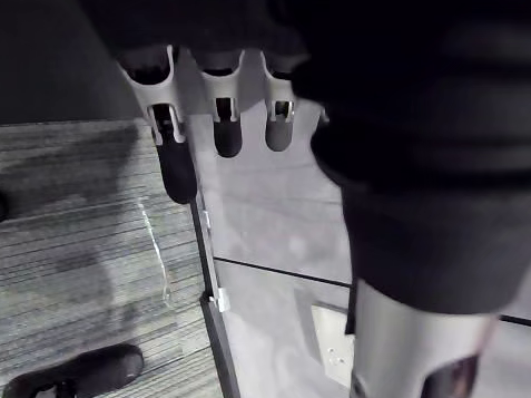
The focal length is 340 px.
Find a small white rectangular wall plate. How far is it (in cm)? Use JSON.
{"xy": [336, 345], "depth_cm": 40.1}
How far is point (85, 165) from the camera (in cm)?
60.3
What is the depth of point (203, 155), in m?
0.645
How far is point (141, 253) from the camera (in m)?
0.656
